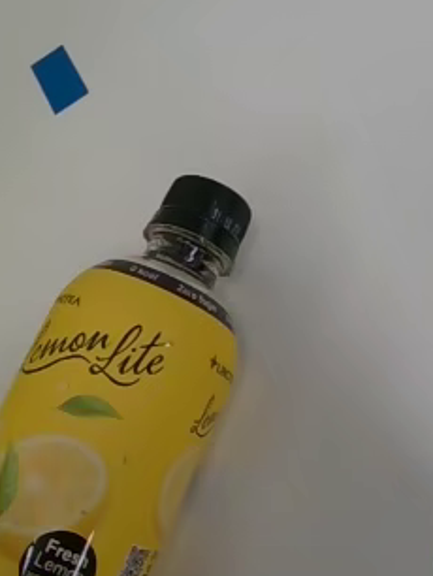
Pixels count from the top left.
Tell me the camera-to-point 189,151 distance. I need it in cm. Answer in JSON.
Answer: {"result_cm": 31}
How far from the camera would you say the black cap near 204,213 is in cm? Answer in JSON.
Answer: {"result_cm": 24}
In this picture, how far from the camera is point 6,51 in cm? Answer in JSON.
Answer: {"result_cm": 37}
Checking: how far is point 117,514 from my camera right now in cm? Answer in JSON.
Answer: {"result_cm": 20}
